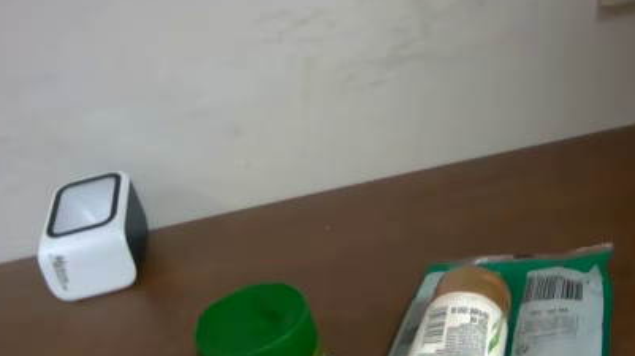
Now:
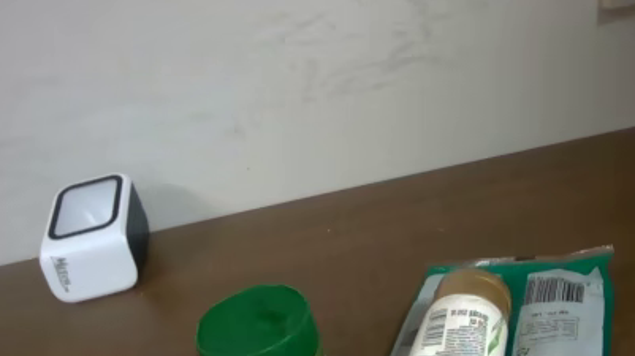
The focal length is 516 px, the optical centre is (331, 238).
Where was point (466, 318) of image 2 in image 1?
[466, 316]
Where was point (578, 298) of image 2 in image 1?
[578, 296]
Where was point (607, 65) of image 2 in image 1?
[605, 63]
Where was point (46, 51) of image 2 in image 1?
[44, 48]
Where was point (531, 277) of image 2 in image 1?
[530, 275]
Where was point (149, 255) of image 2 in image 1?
[148, 253]
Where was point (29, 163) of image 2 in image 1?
[26, 161]
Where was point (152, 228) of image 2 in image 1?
[151, 226]
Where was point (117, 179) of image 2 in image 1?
[116, 177]
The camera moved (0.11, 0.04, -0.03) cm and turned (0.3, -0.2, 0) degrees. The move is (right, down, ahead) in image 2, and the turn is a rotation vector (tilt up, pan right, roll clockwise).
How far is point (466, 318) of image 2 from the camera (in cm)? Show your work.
In image 1: (466, 316)
Lens distortion: small
Without the rotation = (466, 316) rotated by (-0.3, 0.2, 0) degrees = (468, 319)
Disparity in x = 468 - 466 = 2 px, too small to triangulate
Depth by eye ≈ 28.8 cm
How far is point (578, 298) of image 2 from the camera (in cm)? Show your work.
In image 1: (578, 296)
Lens distortion: small
Without the rotation = (578, 296) rotated by (-0.3, 0.2, 0) degrees = (580, 299)
Disparity in x = 580 - 578 = 2 px, too small to triangulate
Depth by eye ≈ 31.7 cm
